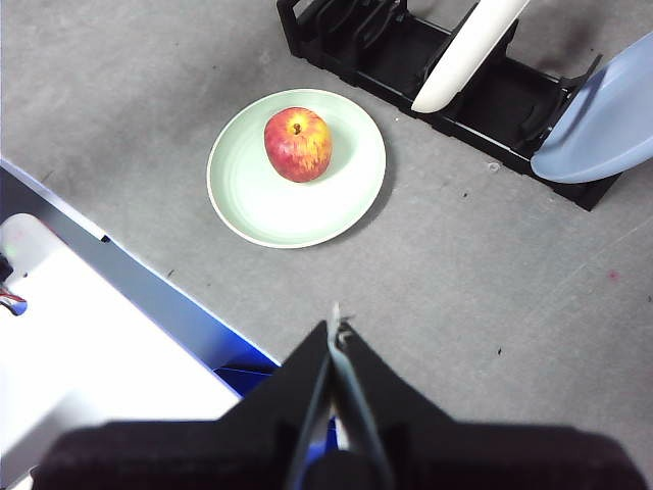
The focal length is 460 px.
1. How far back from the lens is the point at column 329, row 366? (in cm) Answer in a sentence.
The camera sees the point at column 329, row 366 at a depth of 11.2 cm.
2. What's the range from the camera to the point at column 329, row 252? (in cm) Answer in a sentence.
From the lens, the point at column 329, row 252 is about 49.1 cm away.
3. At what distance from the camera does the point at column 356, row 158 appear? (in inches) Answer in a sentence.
Looking through the camera, the point at column 356, row 158 is about 20.7 in away.
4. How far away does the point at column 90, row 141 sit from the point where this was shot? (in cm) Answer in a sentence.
The camera sees the point at column 90, row 141 at a depth of 58.2 cm.
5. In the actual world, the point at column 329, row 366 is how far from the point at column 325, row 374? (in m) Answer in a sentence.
As the crow flies, the point at column 329, row 366 to the point at column 325, row 374 is 0.004 m.
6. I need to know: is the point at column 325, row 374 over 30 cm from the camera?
No
